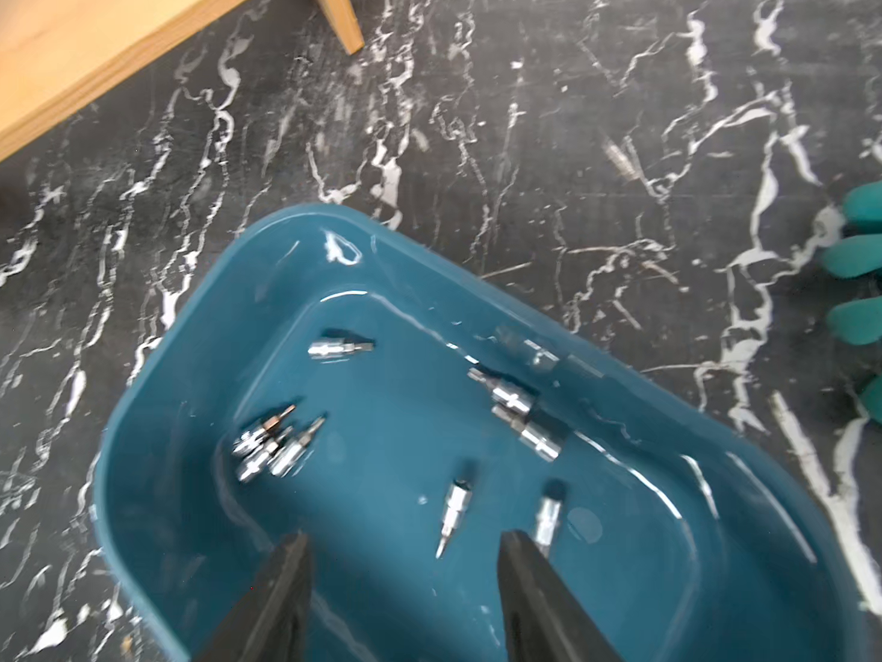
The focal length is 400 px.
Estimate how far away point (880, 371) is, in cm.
17.1
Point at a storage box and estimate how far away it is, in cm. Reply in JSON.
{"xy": [145, 518], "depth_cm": 17.6}
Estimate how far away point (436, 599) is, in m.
0.185
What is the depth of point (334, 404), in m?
0.219
